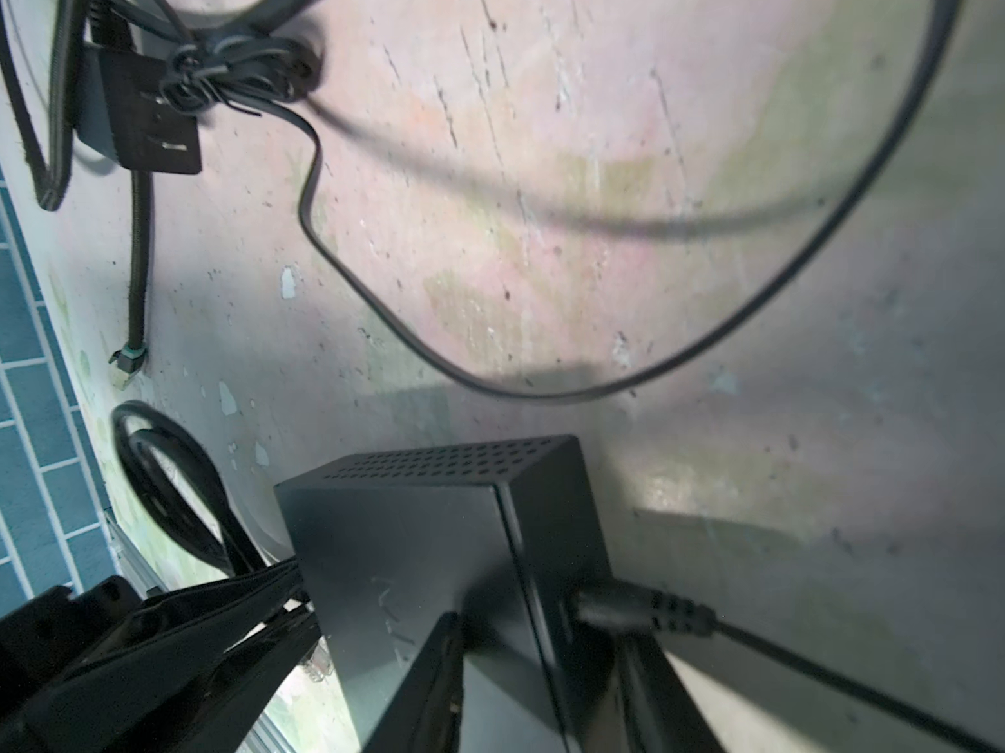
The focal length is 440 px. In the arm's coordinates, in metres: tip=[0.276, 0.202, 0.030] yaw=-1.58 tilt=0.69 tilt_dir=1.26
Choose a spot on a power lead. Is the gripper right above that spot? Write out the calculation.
Power lead: pixel (641, 612)
Going straight down, the gripper lands at: (529, 633)
Gap right in the image ≈ 0.023 m
Gap up in the image ≈ 0.015 m
Image right, in the arm's axes = (cos(yaw), sin(yaw)) = (cos(-1.58), sin(-1.58)) = (-0.009, -1.000)
Image up, in the arm's axes = (-sin(yaw), cos(yaw)) = (1.000, -0.009)
Move = gap right × image right + gap up × image up = 0.023 × (-0.009, -1.000) + 0.015 × (1.000, -0.009) = (0.015, -0.023) m
Target = tip + move = (0.276, 0.202) + (0.015, -0.023) = (0.291, 0.179) m
Length of the move = √(0.015² + (-0.023)²) = 0.027 m
Lined up (within 0.02 m)? 0.027 ≥ 0.02, so no
